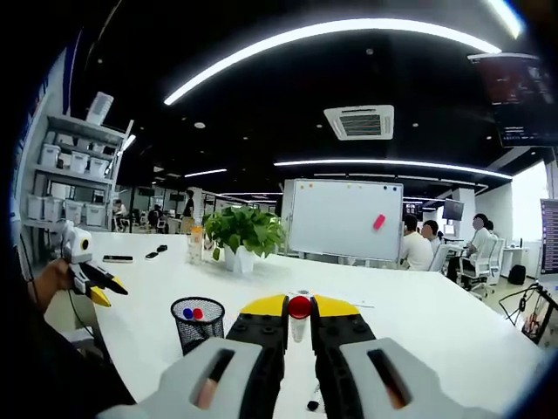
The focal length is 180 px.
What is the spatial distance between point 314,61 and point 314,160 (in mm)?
2803

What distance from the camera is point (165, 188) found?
490.6 centimetres

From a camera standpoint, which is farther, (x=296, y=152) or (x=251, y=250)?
(x=296, y=152)

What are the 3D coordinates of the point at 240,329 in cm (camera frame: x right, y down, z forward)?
(-2.2, 4.9, 6.4)

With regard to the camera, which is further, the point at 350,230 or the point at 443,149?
the point at 443,149

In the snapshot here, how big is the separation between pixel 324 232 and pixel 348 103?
67.74 inches

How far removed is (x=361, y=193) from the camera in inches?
52.82

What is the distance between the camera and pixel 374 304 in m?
0.502

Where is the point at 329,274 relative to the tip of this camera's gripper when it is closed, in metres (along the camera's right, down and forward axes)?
(0.176, 0.256, 0.765)

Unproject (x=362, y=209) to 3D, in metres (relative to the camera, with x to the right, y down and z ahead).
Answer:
(0.530, -0.033, 1.332)

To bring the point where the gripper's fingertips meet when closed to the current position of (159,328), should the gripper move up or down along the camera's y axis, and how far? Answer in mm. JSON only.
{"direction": "down", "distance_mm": 180}

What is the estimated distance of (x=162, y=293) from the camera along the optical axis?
40.2cm

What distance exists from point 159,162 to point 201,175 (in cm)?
150.7

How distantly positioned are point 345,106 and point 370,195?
1414 mm

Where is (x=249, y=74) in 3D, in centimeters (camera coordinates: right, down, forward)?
(-52.3, -170.7, 175.4)

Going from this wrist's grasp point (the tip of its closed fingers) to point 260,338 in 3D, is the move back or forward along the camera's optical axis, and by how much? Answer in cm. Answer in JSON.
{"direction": "back", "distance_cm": 6.7}

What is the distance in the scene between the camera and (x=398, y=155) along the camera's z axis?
3249mm

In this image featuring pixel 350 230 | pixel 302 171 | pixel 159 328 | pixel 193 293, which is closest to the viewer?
pixel 159 328

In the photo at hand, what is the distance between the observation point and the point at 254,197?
198.64 inches

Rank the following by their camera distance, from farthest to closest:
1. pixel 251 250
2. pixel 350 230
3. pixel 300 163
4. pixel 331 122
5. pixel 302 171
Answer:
pixel 302 171 → pixel 300 163 → pixel 331 122 → pixel 350 230 → pixel 251 250

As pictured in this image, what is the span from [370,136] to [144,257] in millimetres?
3129

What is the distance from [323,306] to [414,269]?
194.1 centimetres

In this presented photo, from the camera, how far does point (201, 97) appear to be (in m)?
2.126

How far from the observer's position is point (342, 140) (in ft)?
10.374

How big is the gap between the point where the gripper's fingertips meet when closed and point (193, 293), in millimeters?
499

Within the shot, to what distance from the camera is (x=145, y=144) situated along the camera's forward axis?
3.370 meters

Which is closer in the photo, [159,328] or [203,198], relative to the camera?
[159,328]
